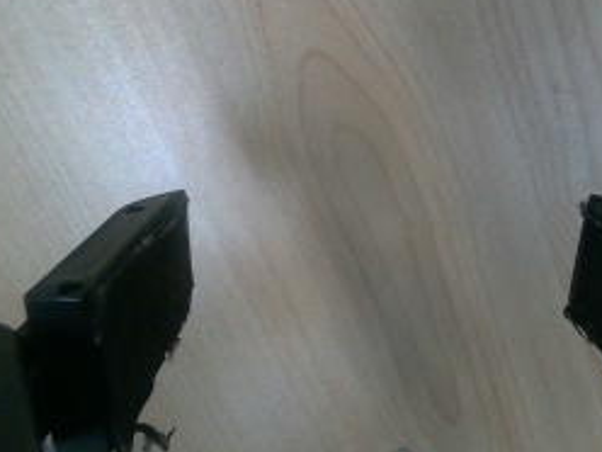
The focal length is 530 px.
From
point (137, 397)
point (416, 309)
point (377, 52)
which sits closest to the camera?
point (137, 397)

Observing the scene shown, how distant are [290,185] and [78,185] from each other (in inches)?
2.34

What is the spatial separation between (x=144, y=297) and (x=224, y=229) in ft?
0.245

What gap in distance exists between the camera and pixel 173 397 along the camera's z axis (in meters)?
0.171

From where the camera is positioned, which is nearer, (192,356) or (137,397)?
(137,397)

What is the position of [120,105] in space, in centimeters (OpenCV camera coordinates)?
(-4.9, -3.3, 14.5)

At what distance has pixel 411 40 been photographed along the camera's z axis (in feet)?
0.458

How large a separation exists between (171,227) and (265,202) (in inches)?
2.48

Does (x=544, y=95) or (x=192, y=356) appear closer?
(x=544, y=95)

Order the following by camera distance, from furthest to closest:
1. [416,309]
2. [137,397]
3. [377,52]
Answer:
1. [416,309]
2. [377,52]
3. [137,397]

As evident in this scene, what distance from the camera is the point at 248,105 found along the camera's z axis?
0.145m

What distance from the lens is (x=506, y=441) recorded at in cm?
17.6

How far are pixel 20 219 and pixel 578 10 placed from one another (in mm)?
166

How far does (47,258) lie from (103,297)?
10.1 cm

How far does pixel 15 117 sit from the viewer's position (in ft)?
0.479

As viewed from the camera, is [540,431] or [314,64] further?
[540,431]

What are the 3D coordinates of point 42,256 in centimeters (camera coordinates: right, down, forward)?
(-7.5, 0.9, 15.7)

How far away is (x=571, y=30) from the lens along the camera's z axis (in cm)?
13.8

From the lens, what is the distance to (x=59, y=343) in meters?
0.068

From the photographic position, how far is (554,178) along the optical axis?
0.494ft

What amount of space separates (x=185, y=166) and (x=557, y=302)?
12.0 cm

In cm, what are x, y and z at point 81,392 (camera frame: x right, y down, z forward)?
(-2.8, 2.1, 7.1)

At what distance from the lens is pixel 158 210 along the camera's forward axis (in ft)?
0.302
